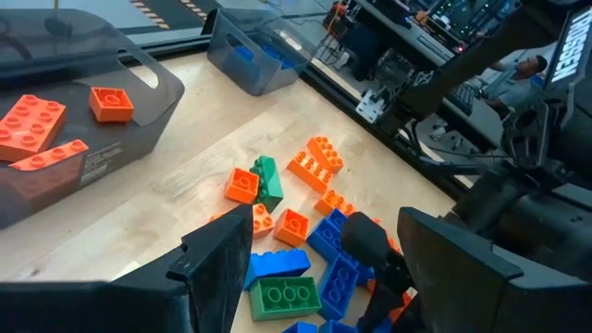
In this picture, how far from the camera is the spot at pixel (229, 284)? Roughly is fine. Use a full sentence.
Answer:
The spot at pixel (229, 284) lies at roughly 82 millimetres from the camera.
Can you tell me which is farther away, the spot at pixel (111, 139) or the spot at pixel (480, 314)? Use a full sentence.
Answer:
Of the spot at pixel (111, 139) and the spot at pixel (480, 314), the camera is farther from the spot at pixel (111, 139).
Would you say the spot at pixel (537, 116) is behind the spot at pixel (448, 68), depth-wise, from the camera's view? (Y/N)
Answer:
N.
distance camera the spot at pixel (328, 215)
Roughly is fine. Use a full sentence.
Answer:
Looking through the camera, the spot at pixel (328, 215) is about 382 millimetres away.
